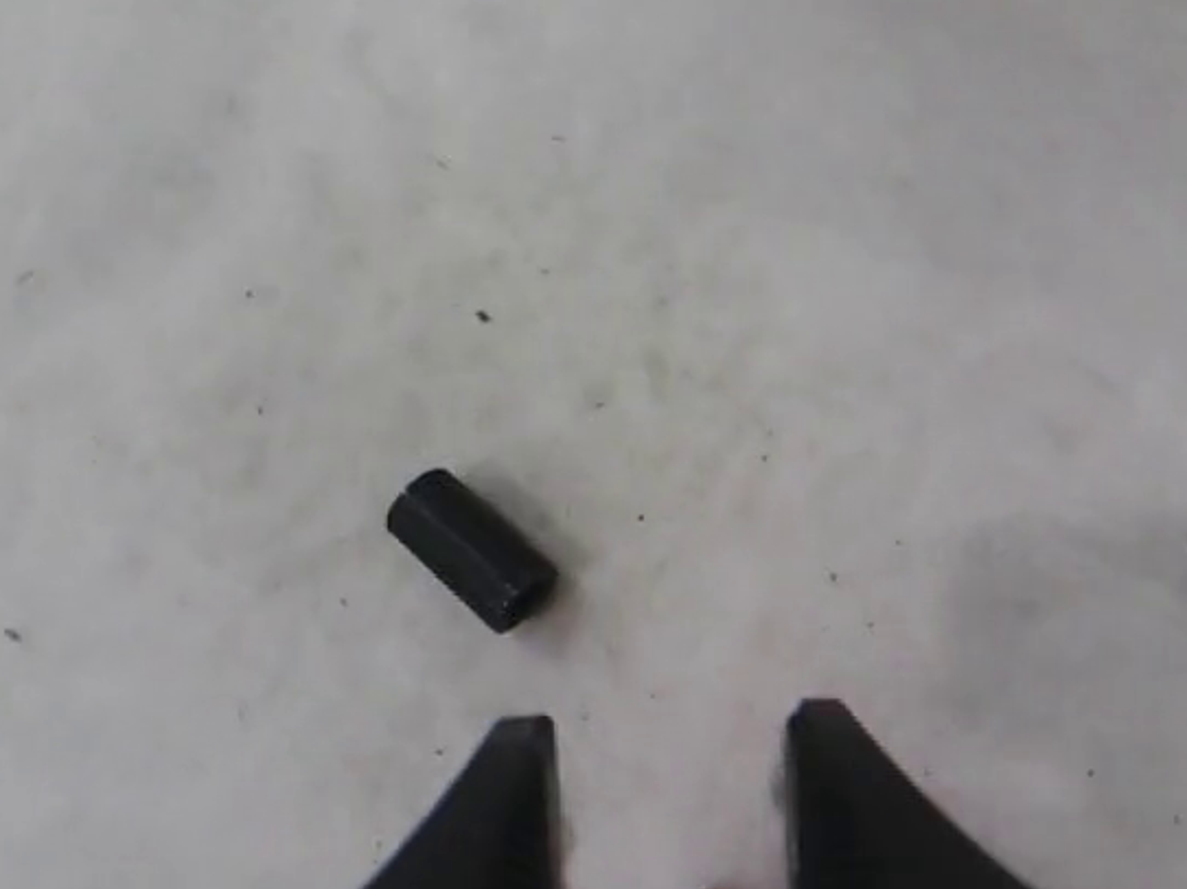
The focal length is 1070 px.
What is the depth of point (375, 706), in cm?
24.9
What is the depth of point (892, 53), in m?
0.220
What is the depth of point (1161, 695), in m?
0.196
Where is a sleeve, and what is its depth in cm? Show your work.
Pixel: (471, 550)
Edges: (408, 487), (537, 610)
Size in pixels = sqrt((537 - 408)^2 + (610 - 487)^2) = 178 px
Real size: about 3.9 cm
Depth = focal length * real size / size in pixels = 1070 * 3.9 / 178 = 23.4 cm
